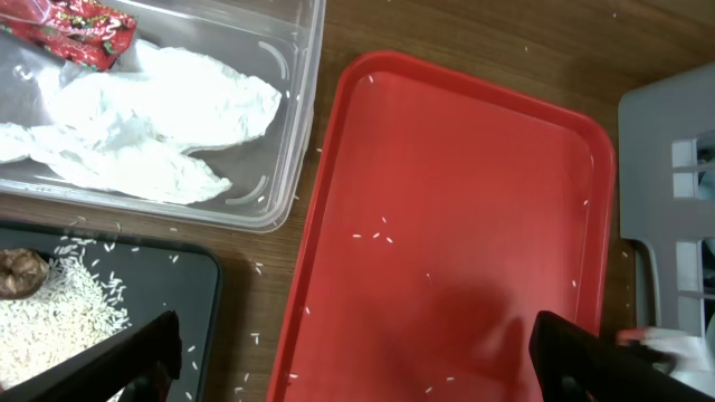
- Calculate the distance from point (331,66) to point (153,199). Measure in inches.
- 7.5 in
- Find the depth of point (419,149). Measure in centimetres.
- 34.5 cm
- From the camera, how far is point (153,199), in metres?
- 0.263 m
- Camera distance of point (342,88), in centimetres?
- 32.4 cm
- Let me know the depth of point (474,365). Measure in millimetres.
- 334 mm
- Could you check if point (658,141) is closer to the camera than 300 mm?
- No
